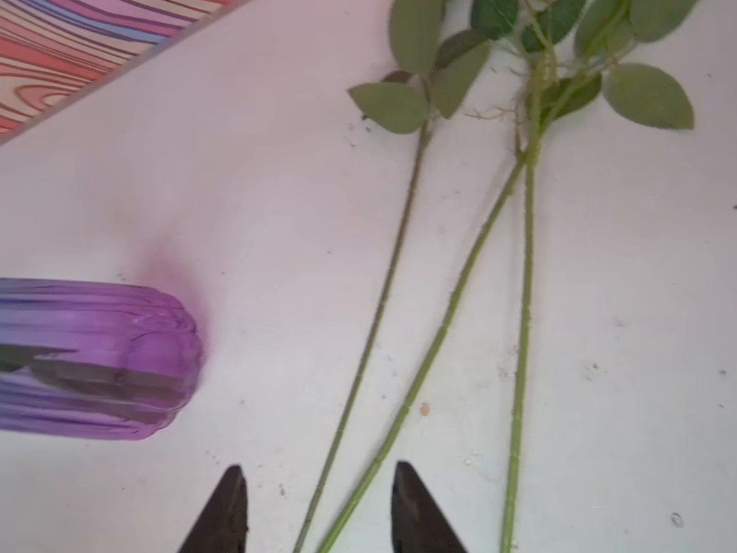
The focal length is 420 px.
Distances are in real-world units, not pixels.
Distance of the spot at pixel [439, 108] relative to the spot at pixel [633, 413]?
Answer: 20.3 cm.
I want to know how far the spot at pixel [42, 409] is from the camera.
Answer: 21.2 cm.
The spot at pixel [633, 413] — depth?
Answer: 25.1 cm.
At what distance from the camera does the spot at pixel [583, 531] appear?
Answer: 24.6 cm.
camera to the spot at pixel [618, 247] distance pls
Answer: 26.9 cm.
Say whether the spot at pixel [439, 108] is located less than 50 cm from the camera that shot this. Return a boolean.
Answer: True
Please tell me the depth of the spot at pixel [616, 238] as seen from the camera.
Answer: 27.0 cm.
